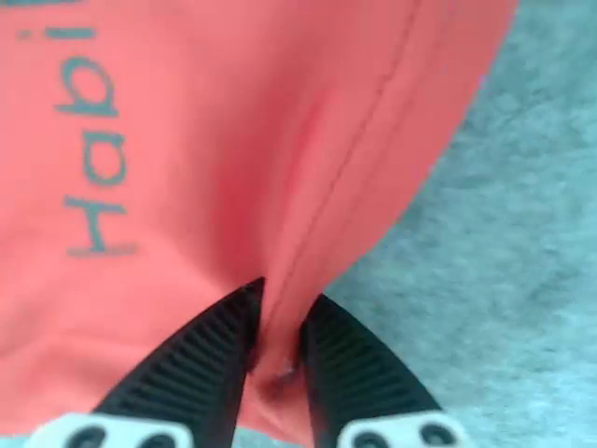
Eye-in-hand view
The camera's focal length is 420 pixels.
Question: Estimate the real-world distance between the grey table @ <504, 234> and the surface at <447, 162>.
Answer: About 2.9 centimeters

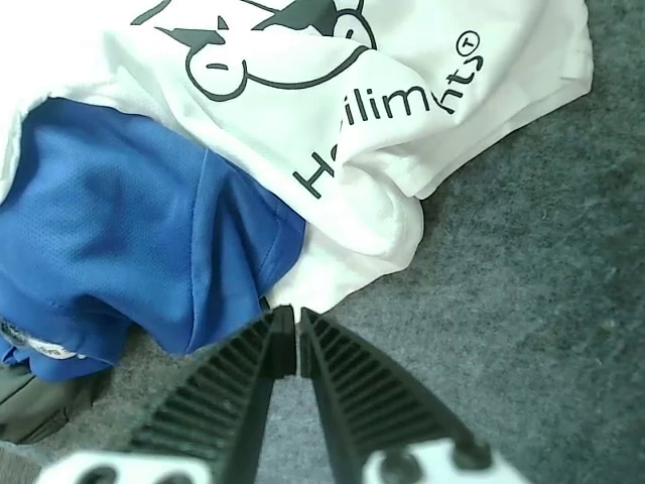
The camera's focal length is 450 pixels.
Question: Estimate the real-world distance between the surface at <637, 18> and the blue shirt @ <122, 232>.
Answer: About 26.4 centimeters

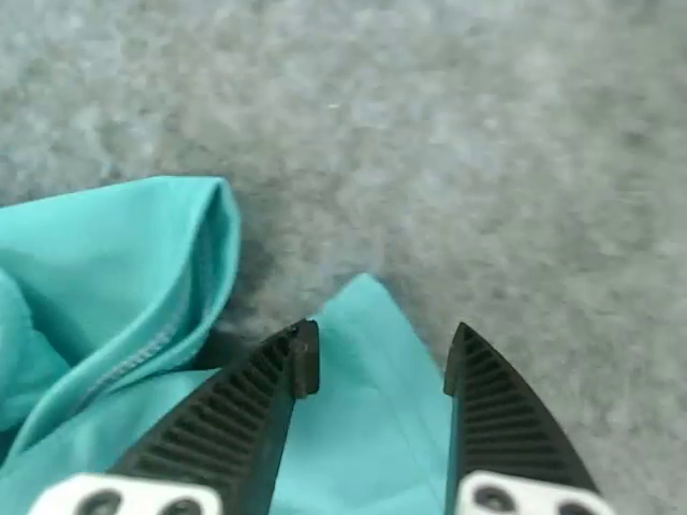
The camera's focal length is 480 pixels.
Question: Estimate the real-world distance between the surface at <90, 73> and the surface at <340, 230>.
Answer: About 6.8 centimeters

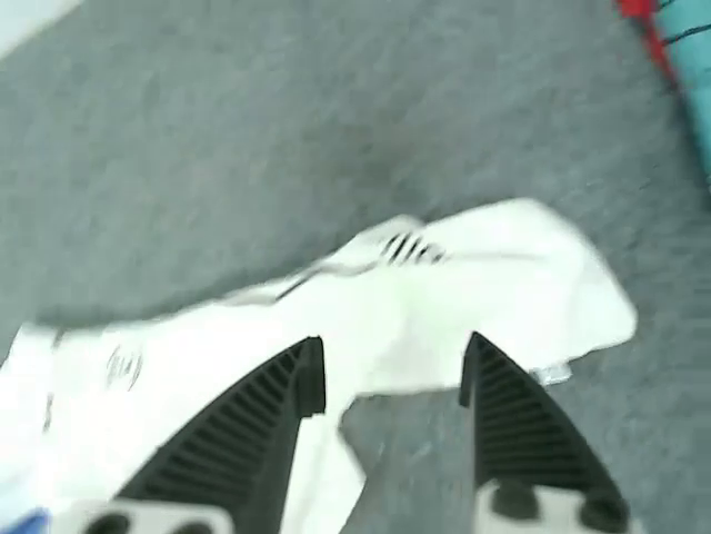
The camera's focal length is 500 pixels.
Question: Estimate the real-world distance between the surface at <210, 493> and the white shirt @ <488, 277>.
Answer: About 22.5 centimeters

